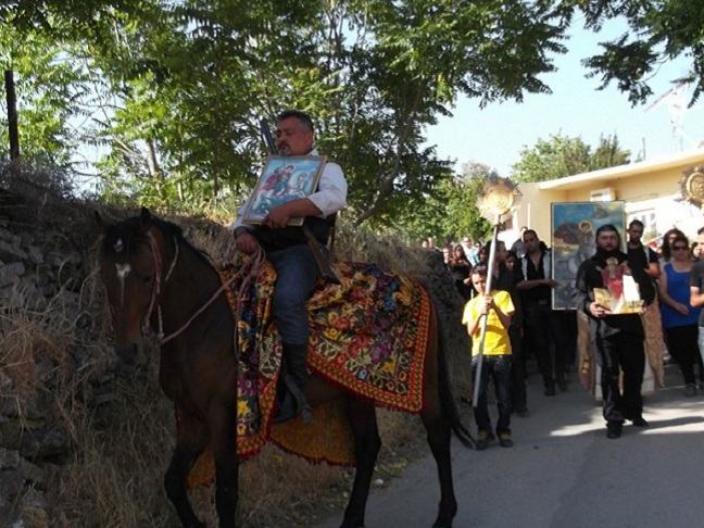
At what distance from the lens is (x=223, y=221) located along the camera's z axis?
960 centimetres

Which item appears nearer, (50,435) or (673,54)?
(50,435)

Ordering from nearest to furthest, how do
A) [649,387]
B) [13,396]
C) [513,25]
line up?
1. [13,396]
2. [649,387]
3. [513,25]

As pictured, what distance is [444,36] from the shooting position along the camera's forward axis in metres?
15.1

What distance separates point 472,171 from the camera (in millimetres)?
55425

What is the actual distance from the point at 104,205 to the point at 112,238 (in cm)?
209

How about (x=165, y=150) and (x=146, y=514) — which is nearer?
(x=146, y=514)

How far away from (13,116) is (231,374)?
170 inches

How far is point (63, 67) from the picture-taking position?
56.0 ft

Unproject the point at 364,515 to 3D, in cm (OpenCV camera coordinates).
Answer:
(9, 186, 685)

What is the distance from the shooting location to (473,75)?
620 inches

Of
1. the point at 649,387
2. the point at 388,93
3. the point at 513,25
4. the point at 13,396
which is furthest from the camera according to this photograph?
the point at 388,93

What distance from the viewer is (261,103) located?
15984 mm

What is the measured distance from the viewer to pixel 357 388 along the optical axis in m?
6.33

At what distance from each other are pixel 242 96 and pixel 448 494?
967cm

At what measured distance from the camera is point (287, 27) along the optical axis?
50.0 feet

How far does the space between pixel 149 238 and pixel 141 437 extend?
1.79 meters

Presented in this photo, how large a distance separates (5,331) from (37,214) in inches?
47.2

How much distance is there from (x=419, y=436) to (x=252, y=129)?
7.36m

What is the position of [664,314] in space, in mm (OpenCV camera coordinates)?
(4462, 722, 13092)

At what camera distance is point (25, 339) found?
544 centimetres

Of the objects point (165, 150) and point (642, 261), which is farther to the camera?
point (165, 150)

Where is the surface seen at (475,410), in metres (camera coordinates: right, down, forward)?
(1.31, 1.55, 9.77)
